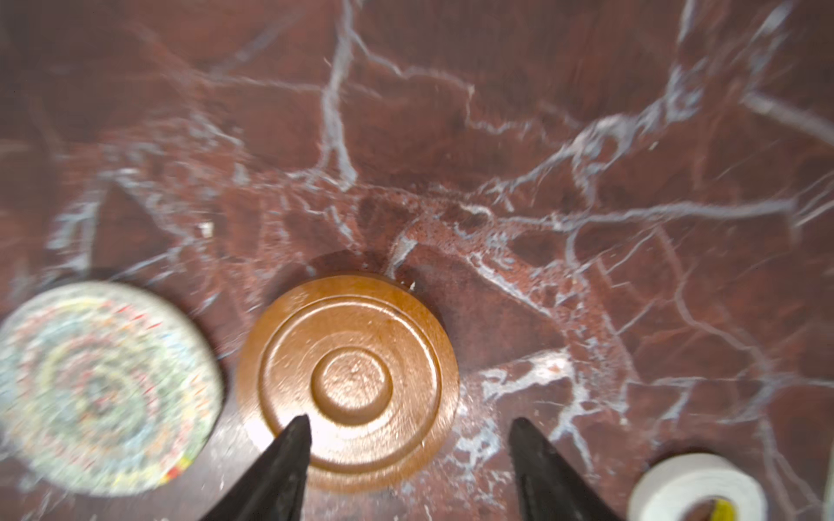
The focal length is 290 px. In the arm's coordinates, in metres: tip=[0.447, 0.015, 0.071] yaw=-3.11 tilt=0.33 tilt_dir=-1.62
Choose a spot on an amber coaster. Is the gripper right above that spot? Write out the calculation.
Amber coaster: pixel (349, 359)
Going straight down, the gripper lands at: (399, 357)
Error right in the image ≈ -0.024 m
Error up in the image ≈ -0.001 m
Image right, in the arm's axes = (cos(yaw), sin(yaw)) = (cos(-3.11), sin(-3.11)) = (-1.000, -0.032)
Image up, in the arm's axes = (-sin(yaw), cos(yaw)) = (0.032, -1.000)
Move = error right * image right + error up * image up = -0.024 * (-1.000, -0.032) + (-0.001) * (0.032, -1.000) = (0.024, 0.002) m
Goal = tip + move = (0.447, 0.015) + (0.024, 0.002) = (0.471, 0.017) m
Distance to move = sqrt(0.024^2 + 0.002^2) = 0.024 m
Lined up (within 0.02 m)? 0.024 >= 0.02, so no
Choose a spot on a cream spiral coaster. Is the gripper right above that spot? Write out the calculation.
Cream spiral coaster: pixel (111, 384)
Going straight down, the gripper lands at: (399, 357)
Error right in the image ≈ -0.140 m
Error up in the image ≈ -0.012 m
Image right, in the arm's axes = (cos(yaw), sin(yaw)) = (cos(-3.11), sin(-3.11)) = (-1.000, -0.032)
Image up, in the arm's axes = (-sin(yaw), cos(yaw)) = (0.032, -1.000)
Move = error right * image right + error up * image up = -0.140 * (-1.000, -0.032) + (-0.012) * (0.032, -1.000) = (0.140, 0.016) m
Goal = tip + move = (0.447, 0.015) + (0.140, 0.016) = (0.587, 0.031) m
Distance to move = sqrt(0.140^2 + 0.016^2) = 0.141 m
Lined up (within 0.02 m)? 0.141 >= 0.02, so no
